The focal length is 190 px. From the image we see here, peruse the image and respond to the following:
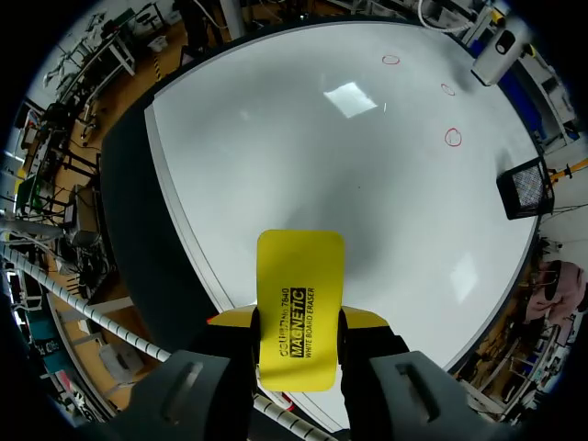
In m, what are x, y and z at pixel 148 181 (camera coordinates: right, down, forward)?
(-0.184, -0.053, 0.180)

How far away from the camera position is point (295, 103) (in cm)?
18.8

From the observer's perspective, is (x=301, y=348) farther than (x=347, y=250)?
No

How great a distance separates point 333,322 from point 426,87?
34.0cm

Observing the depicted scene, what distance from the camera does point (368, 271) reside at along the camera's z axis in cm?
16.7

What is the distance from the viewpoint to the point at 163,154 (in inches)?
7.20

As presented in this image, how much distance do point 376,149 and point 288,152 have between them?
9.2 centimetres

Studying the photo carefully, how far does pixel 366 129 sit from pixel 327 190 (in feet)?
0.286

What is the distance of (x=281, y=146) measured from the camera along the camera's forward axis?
0.182m

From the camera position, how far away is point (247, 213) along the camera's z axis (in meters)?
0.174

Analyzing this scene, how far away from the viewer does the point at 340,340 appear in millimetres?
84

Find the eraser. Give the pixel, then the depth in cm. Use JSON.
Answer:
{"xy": [300, 308], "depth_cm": 9.2}

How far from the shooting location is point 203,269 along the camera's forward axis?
0.550 ft

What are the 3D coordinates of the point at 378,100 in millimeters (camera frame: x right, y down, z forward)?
(100, -155, 190)

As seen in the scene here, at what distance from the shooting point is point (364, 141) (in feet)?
0.598

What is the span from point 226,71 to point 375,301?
0.345m

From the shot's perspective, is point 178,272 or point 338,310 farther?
point 178,272

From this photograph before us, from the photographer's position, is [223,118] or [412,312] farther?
[223,118]
